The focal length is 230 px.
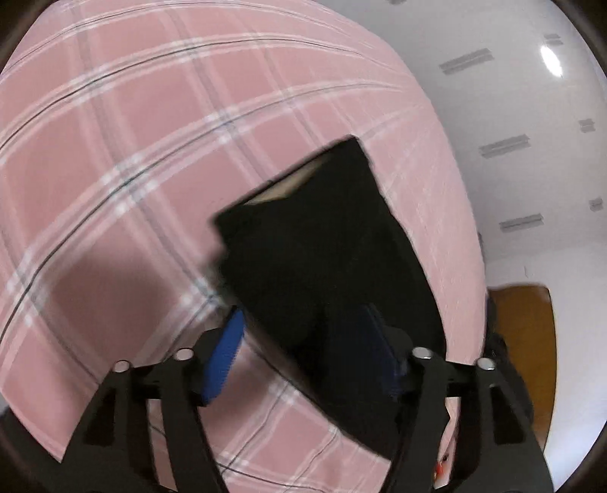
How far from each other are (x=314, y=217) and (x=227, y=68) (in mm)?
143

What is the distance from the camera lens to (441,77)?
49.60 inches

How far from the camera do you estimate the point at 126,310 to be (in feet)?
0.28

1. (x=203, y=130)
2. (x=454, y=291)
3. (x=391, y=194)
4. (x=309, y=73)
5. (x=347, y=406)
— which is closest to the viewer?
(x=203, y=130)

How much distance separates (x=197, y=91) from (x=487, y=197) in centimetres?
232.1

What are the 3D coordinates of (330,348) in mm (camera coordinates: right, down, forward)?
(19, 72, 154)

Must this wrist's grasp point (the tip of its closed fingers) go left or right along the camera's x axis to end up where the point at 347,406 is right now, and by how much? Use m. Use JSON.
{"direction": "right", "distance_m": 0.036}

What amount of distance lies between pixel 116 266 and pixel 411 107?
728 millimetres

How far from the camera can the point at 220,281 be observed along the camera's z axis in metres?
0.12

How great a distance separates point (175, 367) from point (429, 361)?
87mm

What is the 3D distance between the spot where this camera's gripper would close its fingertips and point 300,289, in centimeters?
1.7

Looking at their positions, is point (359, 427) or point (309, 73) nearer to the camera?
point (359, 427)

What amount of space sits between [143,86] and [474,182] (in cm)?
228.8

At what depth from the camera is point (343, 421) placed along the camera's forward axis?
0.527 ft

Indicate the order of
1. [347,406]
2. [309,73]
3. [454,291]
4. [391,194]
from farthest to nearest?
1. [454,291]
2. [391,194]
3. [309,73]
4. [347,406]

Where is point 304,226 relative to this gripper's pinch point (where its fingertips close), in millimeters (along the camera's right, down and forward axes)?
(1, -48, 28)

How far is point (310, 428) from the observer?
14.2 centimetres

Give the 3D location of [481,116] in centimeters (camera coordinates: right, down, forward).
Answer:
(143.6, -104.8, 125.7)

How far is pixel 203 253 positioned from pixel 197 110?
9.5 centimetres

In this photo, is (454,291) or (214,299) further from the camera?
(454,291)

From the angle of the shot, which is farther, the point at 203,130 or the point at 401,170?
the point at 401,170

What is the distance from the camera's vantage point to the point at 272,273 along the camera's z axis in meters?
0.14

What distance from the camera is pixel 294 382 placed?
14.2 cm

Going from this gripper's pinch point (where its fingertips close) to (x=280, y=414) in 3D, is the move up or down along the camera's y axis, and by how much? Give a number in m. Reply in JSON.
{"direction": "down", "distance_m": 0.078}

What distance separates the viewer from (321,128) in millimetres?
214

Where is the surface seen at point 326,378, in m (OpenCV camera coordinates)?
(0.017, 0.095, 0.152)

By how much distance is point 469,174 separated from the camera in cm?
162.0
